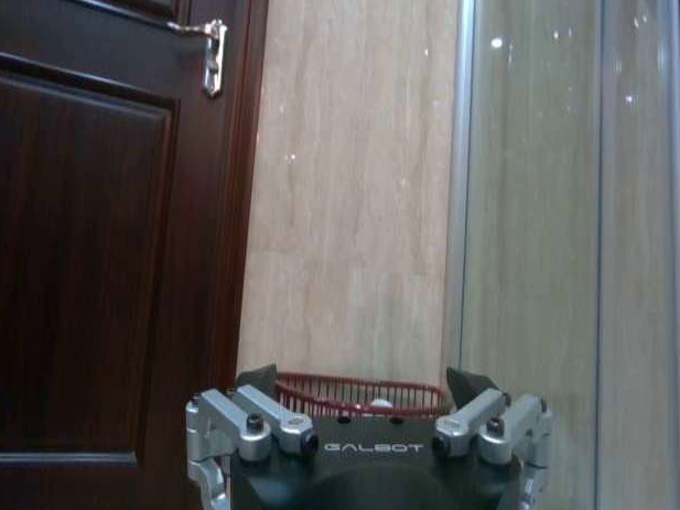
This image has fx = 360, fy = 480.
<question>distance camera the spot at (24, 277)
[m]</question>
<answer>About 0.767 meters.</answer>
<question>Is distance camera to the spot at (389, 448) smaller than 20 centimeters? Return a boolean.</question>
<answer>True</answer>
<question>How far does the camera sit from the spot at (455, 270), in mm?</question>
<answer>About 879 millimeters.</answer>
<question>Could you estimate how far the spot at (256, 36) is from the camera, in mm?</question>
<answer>About 809 millimeters.</answer>
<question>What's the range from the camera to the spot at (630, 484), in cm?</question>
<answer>About 48.8 centimeters.</answer>
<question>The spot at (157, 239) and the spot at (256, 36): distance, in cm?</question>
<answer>About 41.6 centimeters.</answer>
